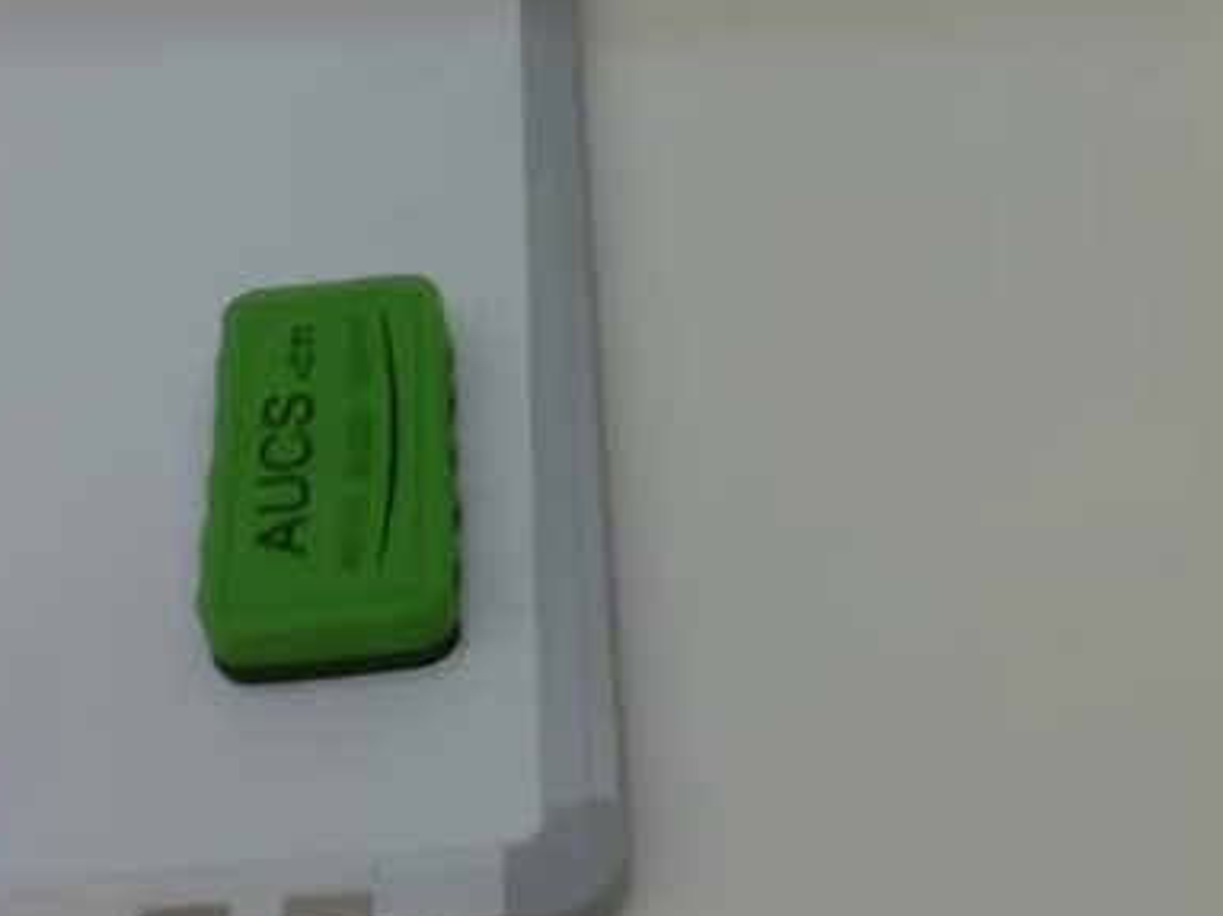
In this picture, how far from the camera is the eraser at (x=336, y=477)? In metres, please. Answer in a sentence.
The depth of the eraser at (x=336, y=477) is 0.455 m.

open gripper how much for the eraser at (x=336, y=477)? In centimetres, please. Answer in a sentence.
In reality, the eraser at (x=336, y=477) is 5.9 cm wide.

